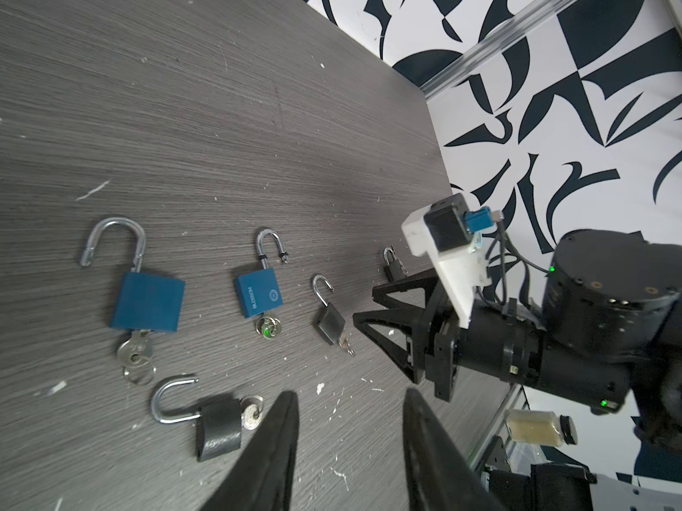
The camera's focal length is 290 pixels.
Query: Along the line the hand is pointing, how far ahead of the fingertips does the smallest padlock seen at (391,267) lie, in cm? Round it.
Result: 30
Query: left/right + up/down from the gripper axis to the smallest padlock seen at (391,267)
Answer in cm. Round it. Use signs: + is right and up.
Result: +7, -13
